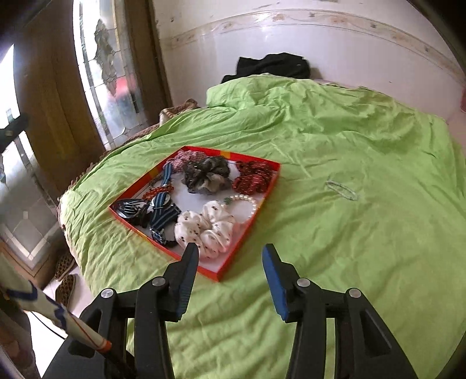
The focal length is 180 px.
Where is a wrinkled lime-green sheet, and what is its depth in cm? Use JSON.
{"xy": [271, 120], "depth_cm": 55.4}
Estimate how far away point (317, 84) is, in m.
0.473
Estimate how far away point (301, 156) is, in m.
0.417
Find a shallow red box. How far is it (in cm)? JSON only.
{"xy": [211, 271], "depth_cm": 20.3}
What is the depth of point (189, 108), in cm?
78.2
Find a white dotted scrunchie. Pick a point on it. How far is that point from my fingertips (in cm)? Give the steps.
Where the fingertips would meet: pixel (231, 250), depth: about 12.9 cm
White dotted scrunchie: pixel (209, 229), depth: about 26.3 cm
Ahead = object depth - fingertip depth = 26.3 - 12.9 = 13.4 cm
Right of the fingertips: about -3.2 cm
Down from the fingertips: about 0.6 cm
Straight-line distance = sqrt(ahead^2 + right^2 + down^2) = sqrt(13.4^2 + (-3.2)^2 + 0.6^2) = 13.8 cm
